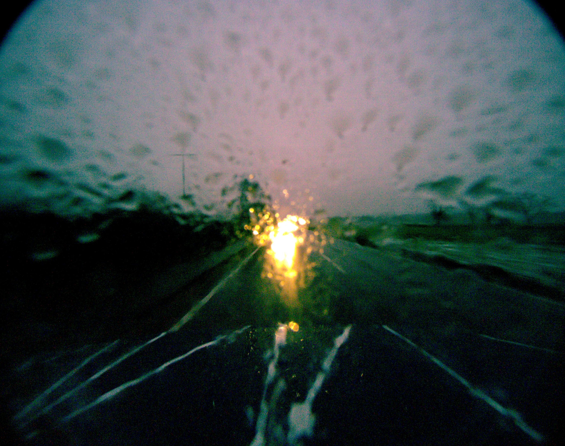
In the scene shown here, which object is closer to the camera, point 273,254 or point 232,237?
point 273,254

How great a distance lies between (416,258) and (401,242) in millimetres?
15580

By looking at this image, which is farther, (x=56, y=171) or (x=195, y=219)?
(x=56, y=171)

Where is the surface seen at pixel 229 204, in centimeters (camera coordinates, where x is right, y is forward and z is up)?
(-1546, 5703, 584)

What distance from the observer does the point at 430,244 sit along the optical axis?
21.8 metres

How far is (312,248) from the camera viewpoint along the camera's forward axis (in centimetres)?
1271

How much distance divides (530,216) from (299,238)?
80.9m

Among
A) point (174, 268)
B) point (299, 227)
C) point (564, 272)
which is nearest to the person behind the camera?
point (174, 268)

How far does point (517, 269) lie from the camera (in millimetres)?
10552

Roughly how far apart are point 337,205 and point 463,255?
18.5 m

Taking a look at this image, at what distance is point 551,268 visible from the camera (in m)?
10.9

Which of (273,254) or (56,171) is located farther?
(56,171)

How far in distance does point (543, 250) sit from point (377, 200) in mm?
25633

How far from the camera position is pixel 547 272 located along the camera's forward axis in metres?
9.93

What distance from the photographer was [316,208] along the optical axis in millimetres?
2375

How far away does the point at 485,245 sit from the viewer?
20396 millimetres

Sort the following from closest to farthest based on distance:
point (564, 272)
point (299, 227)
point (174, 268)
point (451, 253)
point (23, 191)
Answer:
point (174, 268)
point (564, 272)
point (451, 253)
point (23, 191)
point (299, 227)

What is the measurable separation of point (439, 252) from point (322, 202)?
19649 mm

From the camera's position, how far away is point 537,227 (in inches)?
2222

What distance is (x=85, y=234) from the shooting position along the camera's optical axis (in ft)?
21.7

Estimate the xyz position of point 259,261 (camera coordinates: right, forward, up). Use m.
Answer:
(-1.06, 8.77, -1.61)

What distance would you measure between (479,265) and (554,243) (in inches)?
720

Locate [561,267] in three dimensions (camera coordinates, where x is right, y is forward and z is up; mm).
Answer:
(15593, 11122, -2386)
